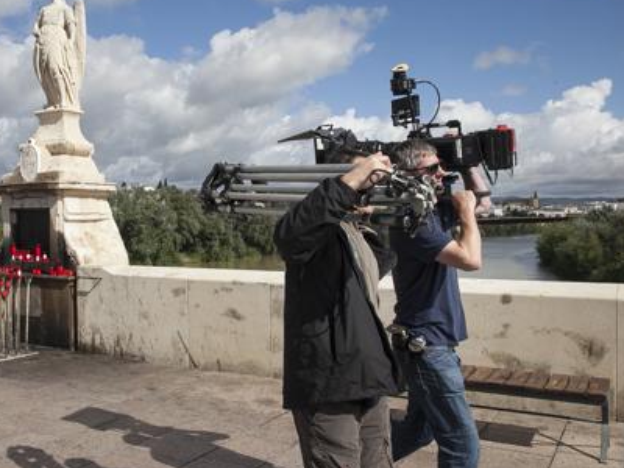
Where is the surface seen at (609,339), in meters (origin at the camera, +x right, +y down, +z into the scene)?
(1.96, 0.70, 4.69)

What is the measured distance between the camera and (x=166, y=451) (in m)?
4.15

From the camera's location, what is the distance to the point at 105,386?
18.7ft

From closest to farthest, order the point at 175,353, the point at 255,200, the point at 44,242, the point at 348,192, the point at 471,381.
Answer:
the point at 348,192 < the point at 255,200 < the point at 471,381 < the point at 175,353 < the point at 44,242

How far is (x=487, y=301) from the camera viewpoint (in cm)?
504

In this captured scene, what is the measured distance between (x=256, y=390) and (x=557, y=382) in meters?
2.38

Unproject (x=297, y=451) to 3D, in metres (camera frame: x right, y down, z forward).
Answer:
(-0.09, 1.34, 4.18)

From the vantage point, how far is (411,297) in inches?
118

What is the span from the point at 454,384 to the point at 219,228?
1633 inches

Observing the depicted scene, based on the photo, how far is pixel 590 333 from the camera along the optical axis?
4.74 meters

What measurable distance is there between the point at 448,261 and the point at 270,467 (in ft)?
6.11

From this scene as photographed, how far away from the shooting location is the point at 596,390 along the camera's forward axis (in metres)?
3.96

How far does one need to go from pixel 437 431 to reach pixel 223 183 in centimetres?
137

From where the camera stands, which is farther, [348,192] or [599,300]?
[599,300]

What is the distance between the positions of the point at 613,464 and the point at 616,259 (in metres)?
26.0

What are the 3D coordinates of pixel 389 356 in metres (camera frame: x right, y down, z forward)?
(0.27, 0.44, 2.46)

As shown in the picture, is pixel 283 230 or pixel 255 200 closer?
pixel 283 230

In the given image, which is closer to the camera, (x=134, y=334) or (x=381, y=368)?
(x=381, y=368)

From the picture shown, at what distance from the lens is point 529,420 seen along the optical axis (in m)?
4.76

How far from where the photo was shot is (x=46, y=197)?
7.56 m

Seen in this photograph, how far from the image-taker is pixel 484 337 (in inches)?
200

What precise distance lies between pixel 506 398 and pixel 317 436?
8.86 feet

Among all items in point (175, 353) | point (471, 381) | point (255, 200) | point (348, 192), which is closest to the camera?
point (348, 192)
